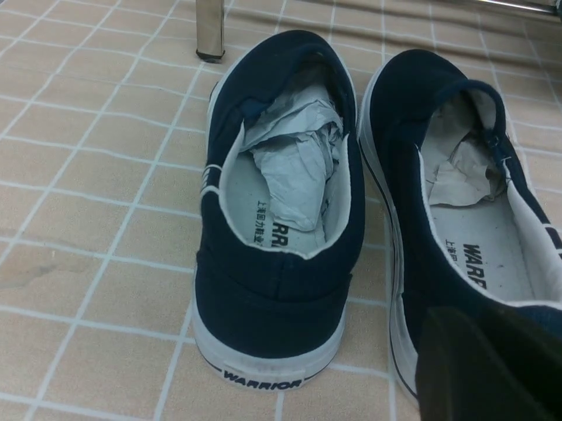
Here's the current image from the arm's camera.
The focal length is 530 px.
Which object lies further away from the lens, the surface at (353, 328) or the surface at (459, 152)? surface at (459, 152)
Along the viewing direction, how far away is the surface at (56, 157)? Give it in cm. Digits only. 33.0
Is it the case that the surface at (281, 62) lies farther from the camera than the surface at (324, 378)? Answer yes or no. Yes.
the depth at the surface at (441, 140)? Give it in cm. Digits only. 31.2
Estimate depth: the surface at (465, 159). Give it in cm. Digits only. 30.5
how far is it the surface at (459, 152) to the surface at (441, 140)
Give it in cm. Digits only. 1.3
